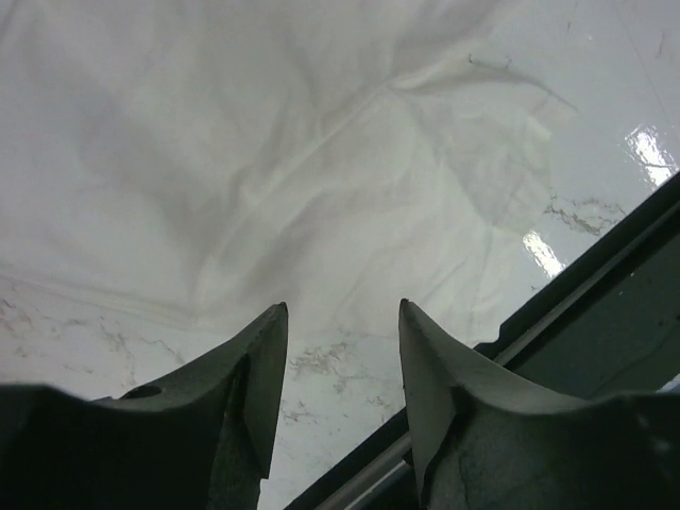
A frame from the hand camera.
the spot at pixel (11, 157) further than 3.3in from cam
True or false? True
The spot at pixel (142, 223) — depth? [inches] About 8.4in from the camera.
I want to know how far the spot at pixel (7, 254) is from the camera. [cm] Estimated at 20.7cm.
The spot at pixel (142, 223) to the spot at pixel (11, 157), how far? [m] They're about 0.063m apart.
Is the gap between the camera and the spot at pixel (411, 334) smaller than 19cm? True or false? True
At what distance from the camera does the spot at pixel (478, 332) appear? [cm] I'd say 28.1cm.
